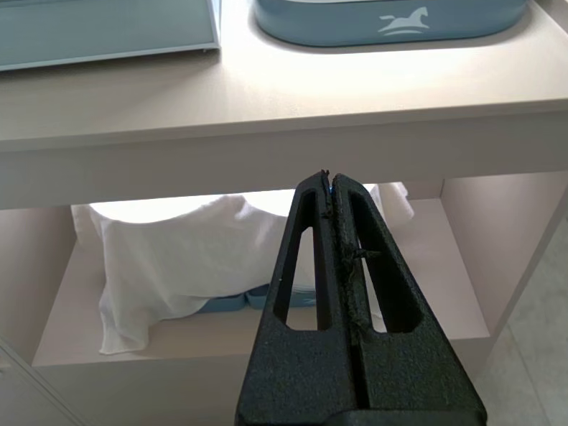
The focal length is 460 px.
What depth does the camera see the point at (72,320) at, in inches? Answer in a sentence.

From where the picture was taken, the point at (72,320) is about 34.7 in away.

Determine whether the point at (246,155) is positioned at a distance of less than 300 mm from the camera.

No

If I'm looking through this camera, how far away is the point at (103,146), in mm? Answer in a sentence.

The point at (103,146) appears at a camera distance of 467 mm.

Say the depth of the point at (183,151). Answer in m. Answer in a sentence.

From where the picture was taken, the point at (183,151) is about 0.473 m away.

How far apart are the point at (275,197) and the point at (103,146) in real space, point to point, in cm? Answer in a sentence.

A straight line from the point at (275,197) to the point at (103,146) would be 29.8 cm long.

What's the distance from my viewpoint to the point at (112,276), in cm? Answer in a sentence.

The z-distance from the camera to the point at (112,276) is 77.8 cm.

